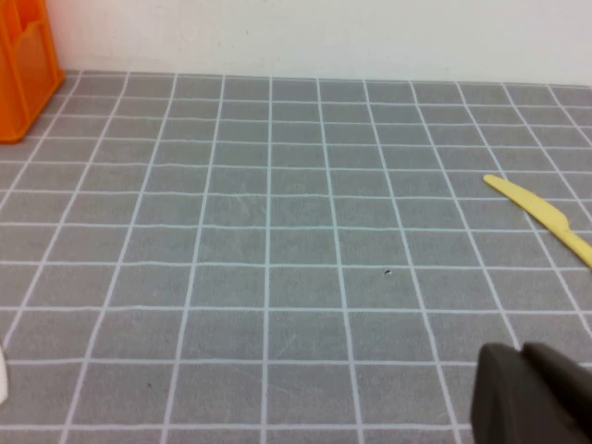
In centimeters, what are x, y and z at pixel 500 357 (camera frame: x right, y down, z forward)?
(3.7, 2.1, 9.9)

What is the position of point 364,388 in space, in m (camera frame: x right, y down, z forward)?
(0.040, 0.082, 0.299)

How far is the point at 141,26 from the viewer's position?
1.808 ft

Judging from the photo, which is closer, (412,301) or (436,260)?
(412,301)

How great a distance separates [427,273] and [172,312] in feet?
0.55

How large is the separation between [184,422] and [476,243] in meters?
0.23

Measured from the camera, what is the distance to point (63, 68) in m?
0.57

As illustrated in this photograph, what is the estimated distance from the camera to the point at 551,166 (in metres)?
0.47

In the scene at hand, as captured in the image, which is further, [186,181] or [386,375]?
[186,181]

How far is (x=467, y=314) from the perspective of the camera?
0.34 meters

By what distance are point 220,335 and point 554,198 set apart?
0.932 ft

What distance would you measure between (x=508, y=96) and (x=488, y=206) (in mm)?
195

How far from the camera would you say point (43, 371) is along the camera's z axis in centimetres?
30.1

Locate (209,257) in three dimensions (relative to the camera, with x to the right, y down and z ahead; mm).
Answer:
(-55, 14, 373)

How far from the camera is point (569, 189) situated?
1.464ft

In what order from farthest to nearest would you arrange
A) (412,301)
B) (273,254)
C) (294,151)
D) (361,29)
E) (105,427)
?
(361,29) > (294,151) > (273,254) > (412,301) > (105,427)

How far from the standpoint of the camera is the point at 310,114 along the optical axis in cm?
52.6

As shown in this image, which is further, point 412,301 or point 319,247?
point 319,247

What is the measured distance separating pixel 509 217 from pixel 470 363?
0.15 meters

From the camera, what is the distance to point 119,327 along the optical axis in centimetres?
32.5

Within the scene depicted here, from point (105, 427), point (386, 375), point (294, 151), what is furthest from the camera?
point (294, 151)

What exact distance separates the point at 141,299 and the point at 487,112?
1.233 ft

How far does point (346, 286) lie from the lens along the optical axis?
0.36m
